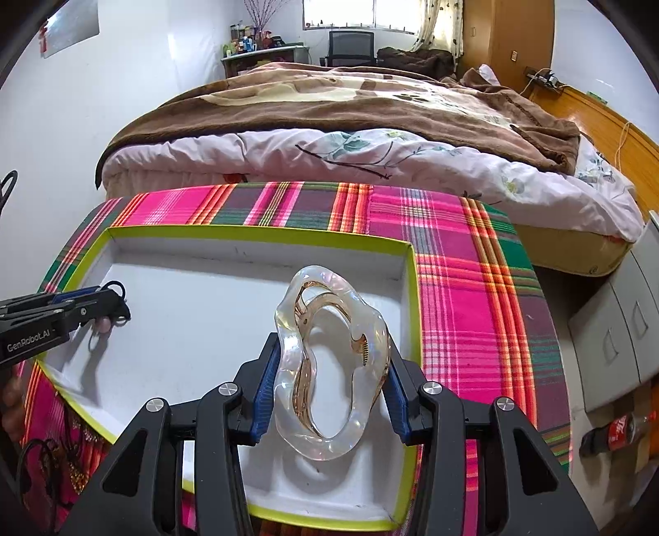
Of point x=204, y=113 and point x=452, y=80, the more remote from the camera is point x=452, y=80.
The distance between the lens and point x=471, y=205 is 9.0 inches.
The Euclidean distance from point x=471, y=205 to point x=386, y=143 measures 10.8 inches.
Between point x=407, y=240 and point x=390, y=287, the greater distance from the camera belongs to point x=407, y=240.
distance from point x=385, y=148 to point x=390, y=287 is roughly 14.5 inches
The camera is separated from point x=386, y=143 by 16.9 inches.
Along the camera's viewing axis, point x=385, y=148 is 16.8 inches out.
